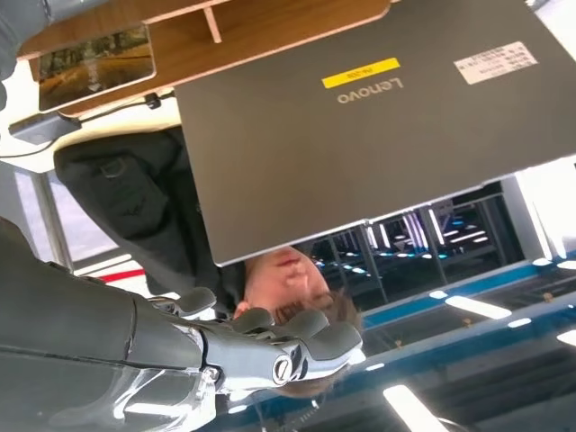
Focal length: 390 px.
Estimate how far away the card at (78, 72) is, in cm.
18.0
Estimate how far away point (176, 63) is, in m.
0.214
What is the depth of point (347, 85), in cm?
37.8
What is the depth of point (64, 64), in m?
0.183
